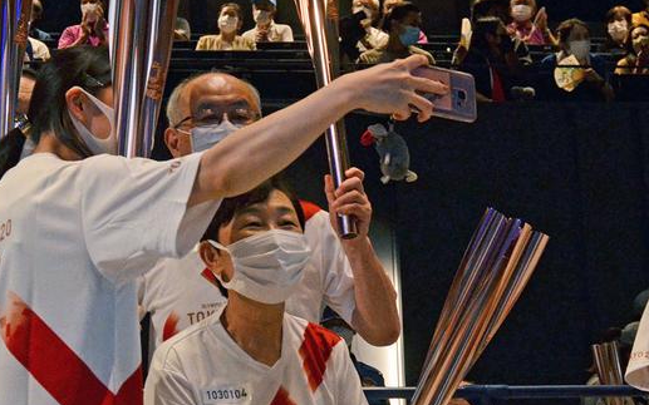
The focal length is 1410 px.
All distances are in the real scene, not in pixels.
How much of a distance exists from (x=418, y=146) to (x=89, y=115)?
8.75 meters

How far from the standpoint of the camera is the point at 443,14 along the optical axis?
17.1 meters

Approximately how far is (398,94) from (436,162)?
356 inches

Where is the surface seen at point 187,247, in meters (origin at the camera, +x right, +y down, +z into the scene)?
(-0.22, 0.07, 2.29)

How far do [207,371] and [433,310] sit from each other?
26.0ft

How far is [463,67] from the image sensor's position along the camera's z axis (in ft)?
36.6

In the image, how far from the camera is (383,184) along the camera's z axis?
37.1 feet

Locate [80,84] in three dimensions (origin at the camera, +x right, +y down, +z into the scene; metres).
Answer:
(-0.45, -0.22, 2.62)

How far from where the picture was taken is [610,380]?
7613mm

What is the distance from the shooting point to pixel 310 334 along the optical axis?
11.2ft

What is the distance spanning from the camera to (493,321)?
10.5 ft

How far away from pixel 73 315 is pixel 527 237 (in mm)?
1213

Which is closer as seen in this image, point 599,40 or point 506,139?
point 506,139

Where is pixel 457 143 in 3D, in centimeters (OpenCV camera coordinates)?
(106, -47, 1131)

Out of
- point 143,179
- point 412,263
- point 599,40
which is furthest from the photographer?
point 599,40

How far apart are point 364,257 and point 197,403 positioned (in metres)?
0.66

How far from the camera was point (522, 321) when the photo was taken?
11.1 meters

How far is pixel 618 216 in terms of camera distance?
11.4 metres

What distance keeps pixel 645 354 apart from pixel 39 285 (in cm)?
247

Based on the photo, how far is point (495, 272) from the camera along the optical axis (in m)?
3.15

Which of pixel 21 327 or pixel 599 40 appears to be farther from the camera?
pixel 599 40

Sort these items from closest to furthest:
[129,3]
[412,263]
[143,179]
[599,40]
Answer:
[143,179]
[129,3]
[412,263]
[599,40]

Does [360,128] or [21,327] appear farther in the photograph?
[360,128]
